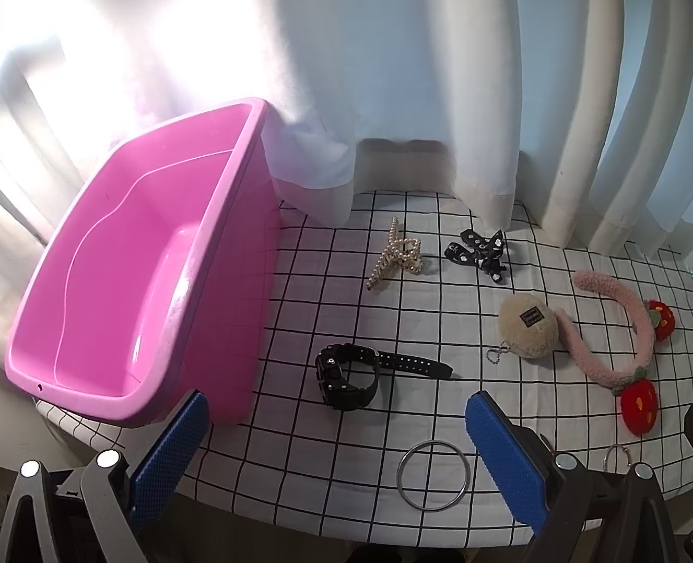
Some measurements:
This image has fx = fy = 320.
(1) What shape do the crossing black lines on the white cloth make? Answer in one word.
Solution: Squares
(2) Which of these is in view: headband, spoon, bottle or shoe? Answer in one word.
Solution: Headband
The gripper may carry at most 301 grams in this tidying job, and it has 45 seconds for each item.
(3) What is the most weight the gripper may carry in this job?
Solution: The gripper may carry at most 301 grams.
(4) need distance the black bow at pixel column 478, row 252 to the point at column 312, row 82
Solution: ~27.0 centimetres
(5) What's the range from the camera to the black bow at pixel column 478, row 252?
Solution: ~36.8 centimetres
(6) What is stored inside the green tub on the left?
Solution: The tub is pink and looks empty.
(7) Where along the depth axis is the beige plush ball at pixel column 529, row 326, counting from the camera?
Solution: ~28.8 centimetres
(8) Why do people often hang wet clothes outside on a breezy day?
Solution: Moving air helps the water evaporate, so the clothes dry faster.
